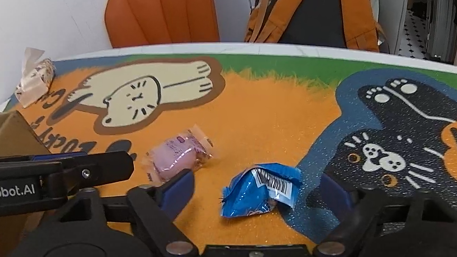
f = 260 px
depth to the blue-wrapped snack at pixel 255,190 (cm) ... 16
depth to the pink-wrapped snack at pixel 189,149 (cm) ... 21
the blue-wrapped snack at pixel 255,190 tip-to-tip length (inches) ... 2
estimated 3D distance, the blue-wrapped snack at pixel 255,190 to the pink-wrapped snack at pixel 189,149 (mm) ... 73
